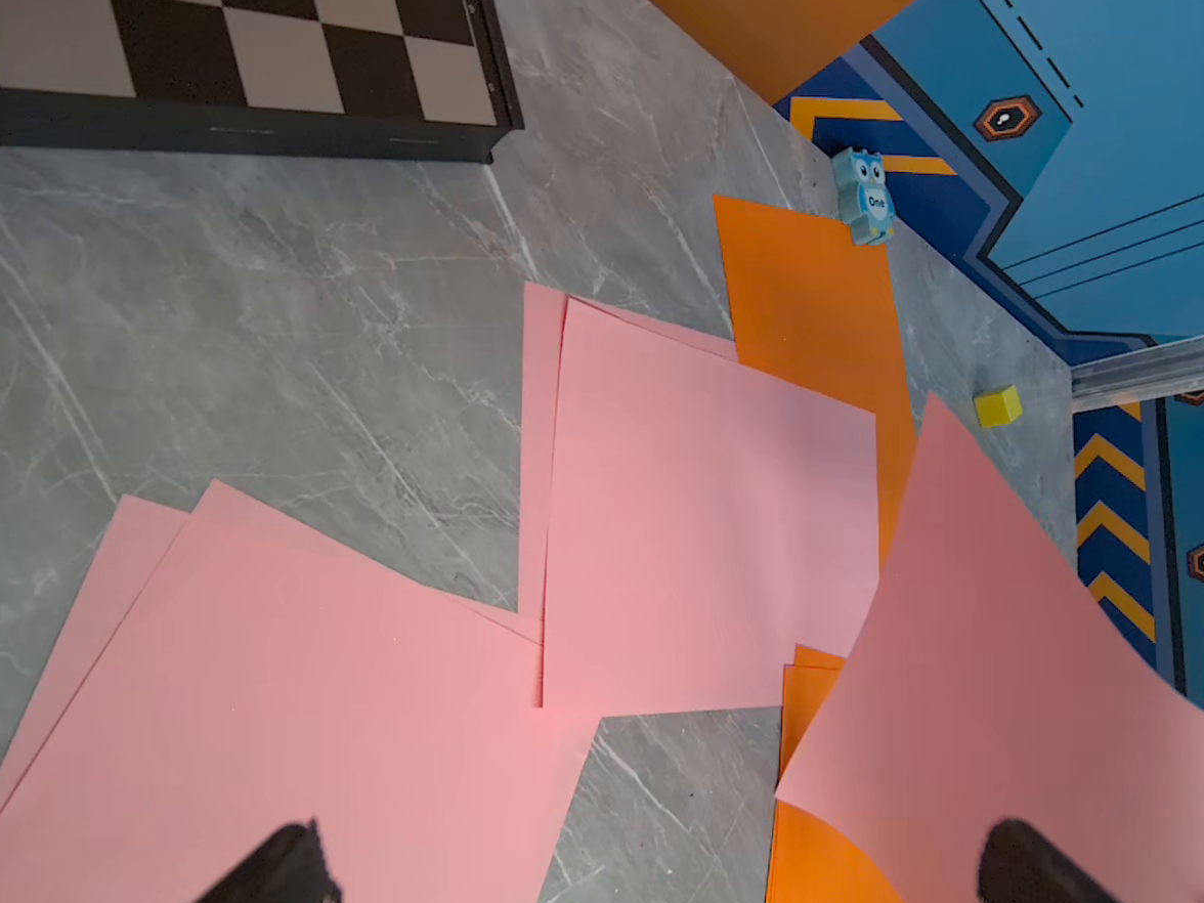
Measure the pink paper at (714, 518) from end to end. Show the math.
Actual size ≈ 20.9 cm
Endpoints: (704, 709), (724, 359)
Apparent size = sqrt((724 - 704)^2 + (709 - 359)^2) = 351 px
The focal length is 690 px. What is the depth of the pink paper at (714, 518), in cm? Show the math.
Depth = focal length * actual size / apparent size = 690 * 20.9 / 351 = 41.1 cm
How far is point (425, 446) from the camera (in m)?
0.327
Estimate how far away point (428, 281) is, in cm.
33.8
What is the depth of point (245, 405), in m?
0.282
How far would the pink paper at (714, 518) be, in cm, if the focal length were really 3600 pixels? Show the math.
Depth = focal length * actual size / apparent size = 3600 * 20.9 / 351 = 214.4 cm
